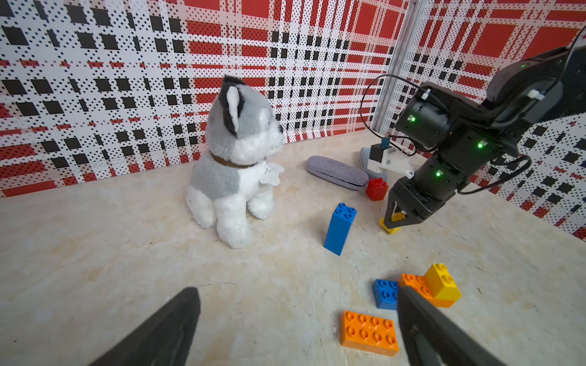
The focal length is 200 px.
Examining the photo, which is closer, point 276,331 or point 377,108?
point 276,331

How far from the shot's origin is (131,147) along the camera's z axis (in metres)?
0.466

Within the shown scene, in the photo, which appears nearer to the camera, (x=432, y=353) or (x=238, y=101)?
(x=432, y=353)

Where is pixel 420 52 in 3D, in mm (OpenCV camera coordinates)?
(437, -425, 724)

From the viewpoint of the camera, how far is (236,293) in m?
0.286

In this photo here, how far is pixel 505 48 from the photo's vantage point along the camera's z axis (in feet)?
1.798

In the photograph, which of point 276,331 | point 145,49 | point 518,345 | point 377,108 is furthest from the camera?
point 377,108

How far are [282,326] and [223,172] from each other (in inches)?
8.32

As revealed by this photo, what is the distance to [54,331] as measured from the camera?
0.229 metres

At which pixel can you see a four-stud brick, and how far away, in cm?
[376, 189], 46.9 cm

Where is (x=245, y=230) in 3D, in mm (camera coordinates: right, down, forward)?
(-83, 76, 336)

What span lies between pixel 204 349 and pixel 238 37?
1.783 ft

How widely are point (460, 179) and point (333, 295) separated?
238mm

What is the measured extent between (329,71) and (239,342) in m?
0.684

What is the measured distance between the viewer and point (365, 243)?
382mm

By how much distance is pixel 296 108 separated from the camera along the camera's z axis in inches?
26.44

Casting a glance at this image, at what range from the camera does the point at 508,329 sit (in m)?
0.291

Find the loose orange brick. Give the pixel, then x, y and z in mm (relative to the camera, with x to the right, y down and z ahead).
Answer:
(369, 332), at (90, 175, 252)

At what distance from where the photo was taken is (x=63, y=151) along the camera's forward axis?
1.316ft

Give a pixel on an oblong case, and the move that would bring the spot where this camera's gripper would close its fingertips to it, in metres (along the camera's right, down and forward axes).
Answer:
(336,172), offset (0.097, -0.068, 0.403)
